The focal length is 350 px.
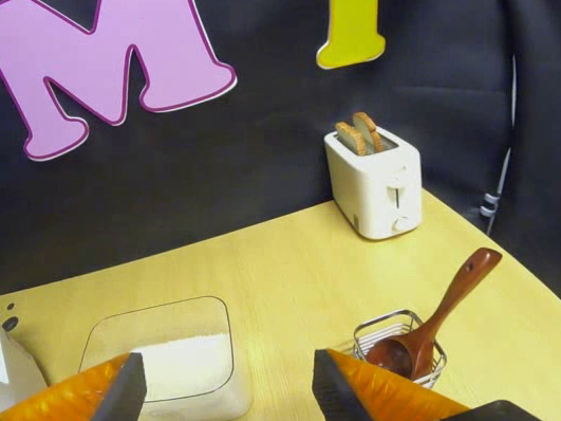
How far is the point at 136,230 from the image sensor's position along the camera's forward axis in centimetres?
63.5

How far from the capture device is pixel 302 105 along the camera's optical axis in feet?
1.95

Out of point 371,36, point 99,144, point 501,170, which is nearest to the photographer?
point 99,144

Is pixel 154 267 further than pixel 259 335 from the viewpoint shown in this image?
Yes

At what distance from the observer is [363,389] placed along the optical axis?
0.11 meters

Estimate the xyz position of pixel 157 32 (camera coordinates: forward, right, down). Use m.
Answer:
(0.397, -0.159, -0.288)

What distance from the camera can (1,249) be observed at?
52.3cm

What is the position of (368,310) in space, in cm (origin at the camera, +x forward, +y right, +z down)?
(47.9, 13.5, 16.6)

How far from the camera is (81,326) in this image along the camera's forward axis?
0.53 m

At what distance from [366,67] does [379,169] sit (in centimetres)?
23.6

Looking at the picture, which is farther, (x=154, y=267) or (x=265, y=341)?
(x=154, y=267)

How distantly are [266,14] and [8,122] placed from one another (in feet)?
1.44

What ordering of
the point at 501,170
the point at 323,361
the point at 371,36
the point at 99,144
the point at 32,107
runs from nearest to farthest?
the point at 323,361, the point at 32,107, the point at 99,144, the point at 371,36, the point at 501,170

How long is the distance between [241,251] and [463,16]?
745 mm

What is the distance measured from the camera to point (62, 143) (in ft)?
1.45

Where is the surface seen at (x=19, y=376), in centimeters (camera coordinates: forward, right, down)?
(28.2, -31.1, 23.9)

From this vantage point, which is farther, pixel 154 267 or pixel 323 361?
pixel 154 267

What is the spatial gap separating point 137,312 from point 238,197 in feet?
1.10

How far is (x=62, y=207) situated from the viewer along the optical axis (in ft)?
1.73

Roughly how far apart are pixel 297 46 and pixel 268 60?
2.28 inches

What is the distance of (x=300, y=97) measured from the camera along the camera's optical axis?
0.58 m

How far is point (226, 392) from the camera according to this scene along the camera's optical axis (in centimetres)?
29.0

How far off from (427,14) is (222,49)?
428 mm
